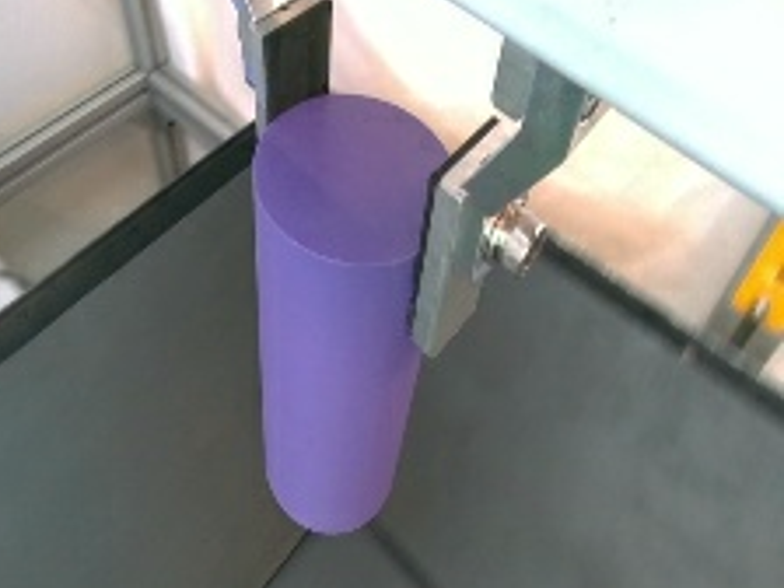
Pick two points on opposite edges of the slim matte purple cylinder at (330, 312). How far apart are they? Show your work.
Actual span ≈ 4.0 cm
Endpoints: (262, 304), (408, 321)
Apparent span = √((408 − 262)² + (321 − 304)²) = 147 px
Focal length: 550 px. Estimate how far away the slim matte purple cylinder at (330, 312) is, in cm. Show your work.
Distance = focal length × actual span / apparent span = 550 × 4.0 / 147 = 15.0 cm
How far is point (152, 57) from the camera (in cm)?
82.1
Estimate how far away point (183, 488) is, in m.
0.389
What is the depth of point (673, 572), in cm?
34.3
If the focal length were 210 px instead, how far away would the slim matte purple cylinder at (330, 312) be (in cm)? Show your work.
Distance = focal length × actual span / apparent span = 210 × 4.0 / 147 = 5.7 cm
